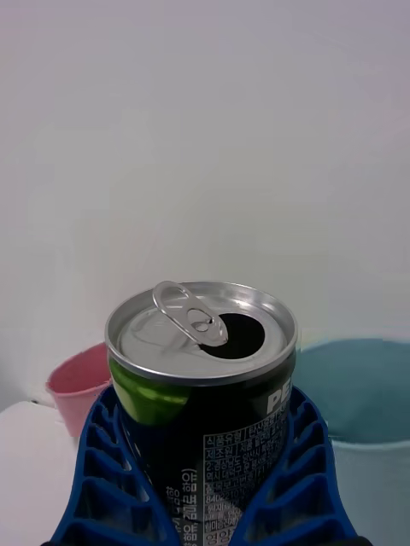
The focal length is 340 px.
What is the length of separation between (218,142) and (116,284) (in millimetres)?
286

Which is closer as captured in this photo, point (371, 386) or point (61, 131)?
point (371, 386)

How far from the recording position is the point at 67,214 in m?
0.560

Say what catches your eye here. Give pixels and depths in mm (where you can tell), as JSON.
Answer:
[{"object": "light blue bin", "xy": [363, 409], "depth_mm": 374}, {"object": "pink bin", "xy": [77, 384], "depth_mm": 523}, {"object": "can", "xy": [203, 401]}]

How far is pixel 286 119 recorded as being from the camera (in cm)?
35.3

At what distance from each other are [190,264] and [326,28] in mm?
301

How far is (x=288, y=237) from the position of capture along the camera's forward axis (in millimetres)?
388

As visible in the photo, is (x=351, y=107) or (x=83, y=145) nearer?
(x=351, y=107)

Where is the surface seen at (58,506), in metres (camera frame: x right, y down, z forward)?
(-0.232, 0.375, 0.537)

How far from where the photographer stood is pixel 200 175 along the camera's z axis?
418 mm

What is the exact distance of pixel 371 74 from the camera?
1.009 ft

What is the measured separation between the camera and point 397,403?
0.354 m

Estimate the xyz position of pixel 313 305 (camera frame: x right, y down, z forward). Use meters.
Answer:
(0.133, 0.036, 0.398)

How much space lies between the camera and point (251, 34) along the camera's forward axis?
1.140ft

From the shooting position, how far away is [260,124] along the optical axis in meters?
0.368

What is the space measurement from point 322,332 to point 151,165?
306 millimetres

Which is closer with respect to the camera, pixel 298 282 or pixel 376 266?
pixel 376 266

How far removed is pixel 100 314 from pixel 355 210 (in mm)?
453
